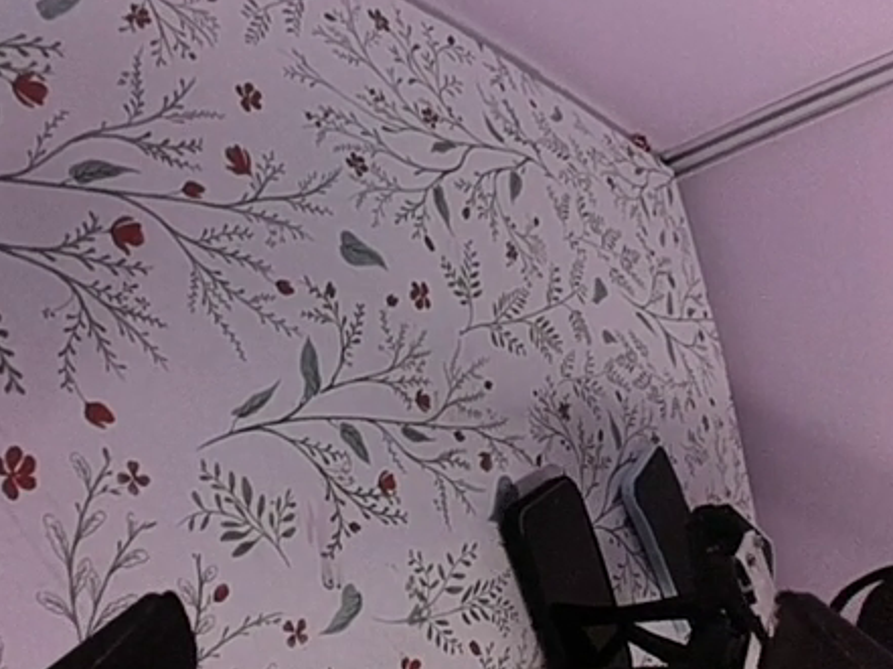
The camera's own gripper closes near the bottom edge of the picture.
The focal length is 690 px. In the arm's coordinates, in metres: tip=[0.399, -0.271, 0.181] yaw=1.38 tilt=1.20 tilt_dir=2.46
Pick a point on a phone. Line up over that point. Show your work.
Phone: at (555, 568)
Where the gripper would land: (79, 610)
Offset right in the picture ≈ 0.264 m
Offset up in the picture ≈ 0.048 m
Picture right, in the arm's axes = (cos(yaw), sin(yaw)) = (cos(1.38), sin(1.38)) = (0.190, 0.982)
Picture up, in the arm's axes = (-sin(yaw), cos(yaw)) = (-0.982, 0.190)
Move = offset right * picture right + offset up * picture up = 0.264 * (0.190, 0.982) + 0.048 * (-0.982, 0.190) = (0.003, 0.268) m
Goal = tip + move = (0.399, -0.271) + (0.003, 0.268) = (0.402, -0.003) m
Distance to move = sqrt(0.003^2 + 0.268^2) = 0.268 m
Lined up before moving (within 0.02 m)? 0.268 >= 0.02, so no
